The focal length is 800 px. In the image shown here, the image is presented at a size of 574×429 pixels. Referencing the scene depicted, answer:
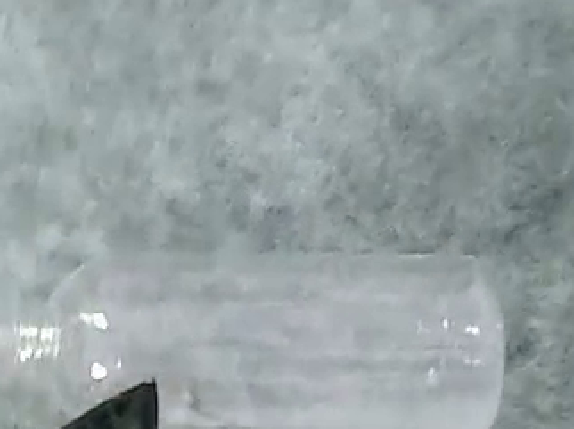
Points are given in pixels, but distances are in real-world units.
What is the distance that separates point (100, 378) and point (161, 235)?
4.1 centimetres

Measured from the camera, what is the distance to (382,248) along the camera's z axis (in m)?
0.194

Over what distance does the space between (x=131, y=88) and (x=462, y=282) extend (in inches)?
3.59

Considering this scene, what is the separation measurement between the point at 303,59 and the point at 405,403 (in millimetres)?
89

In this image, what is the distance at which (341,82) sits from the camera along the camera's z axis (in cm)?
18.4

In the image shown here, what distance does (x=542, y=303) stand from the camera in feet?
0.660

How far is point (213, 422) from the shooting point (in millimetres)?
202

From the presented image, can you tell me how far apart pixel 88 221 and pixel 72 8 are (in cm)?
4.7

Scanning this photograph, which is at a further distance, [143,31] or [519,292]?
[519,292]

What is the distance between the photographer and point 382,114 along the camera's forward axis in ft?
0.612

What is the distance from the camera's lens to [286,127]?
18.5cm

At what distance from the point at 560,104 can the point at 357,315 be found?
0.067m

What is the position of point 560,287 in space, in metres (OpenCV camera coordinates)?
(0.067, 0.018, 0.201)

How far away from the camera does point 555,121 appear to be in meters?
0.192

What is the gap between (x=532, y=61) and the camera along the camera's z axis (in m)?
0.189

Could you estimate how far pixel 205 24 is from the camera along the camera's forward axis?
178mm

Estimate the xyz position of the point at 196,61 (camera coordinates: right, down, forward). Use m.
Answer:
(-0.020, -0.034, 0.180)

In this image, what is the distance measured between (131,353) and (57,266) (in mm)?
28

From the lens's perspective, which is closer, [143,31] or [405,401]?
[143,31]

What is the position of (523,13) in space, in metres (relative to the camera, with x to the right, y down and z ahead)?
(0.052, -0.044, 0.187)
